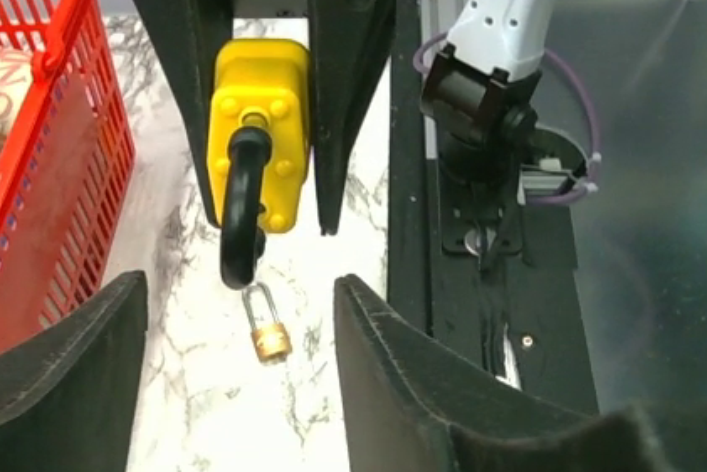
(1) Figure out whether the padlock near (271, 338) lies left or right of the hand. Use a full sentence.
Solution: The padlock near (271, 338) lies to the gripper's right.
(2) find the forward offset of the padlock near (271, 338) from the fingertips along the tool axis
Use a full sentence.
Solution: The fingertips would draw level with the padlock near (271, 338) after a forward move of 189 millimeters.
